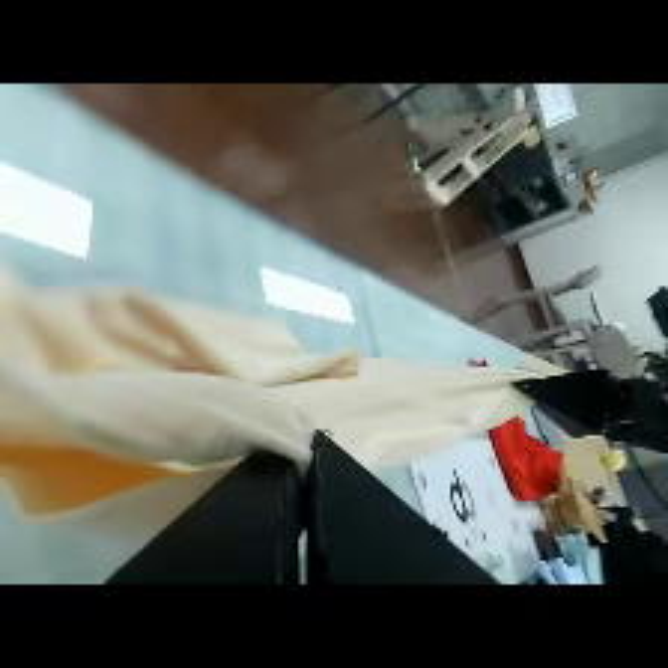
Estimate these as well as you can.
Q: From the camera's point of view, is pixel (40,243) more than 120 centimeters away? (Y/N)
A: N
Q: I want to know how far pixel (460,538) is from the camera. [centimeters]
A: Somewhere near 102.8 centimeters.
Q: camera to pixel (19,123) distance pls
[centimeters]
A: About 57.7 centimeters.
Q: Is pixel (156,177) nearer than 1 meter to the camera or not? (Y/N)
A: Y
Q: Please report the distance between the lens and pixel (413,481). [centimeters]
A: Estimated at 96.7 centimeters.
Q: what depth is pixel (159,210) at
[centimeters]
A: Roughly 70.1 centimeters.
